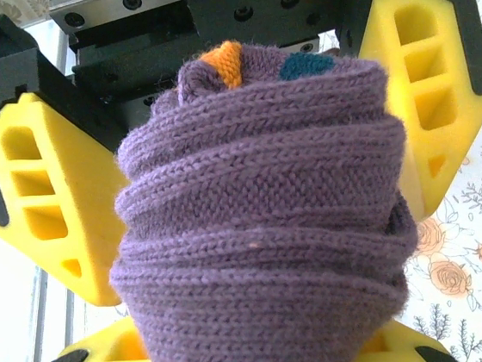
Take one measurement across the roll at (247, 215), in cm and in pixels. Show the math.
True span ~ 5.0 cm
Edge pixels: (120, 215), (410, 215)
Apparent span = 410 - 120 = 290 px
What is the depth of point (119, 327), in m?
0.07
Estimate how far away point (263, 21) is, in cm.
11.7
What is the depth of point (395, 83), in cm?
8.8
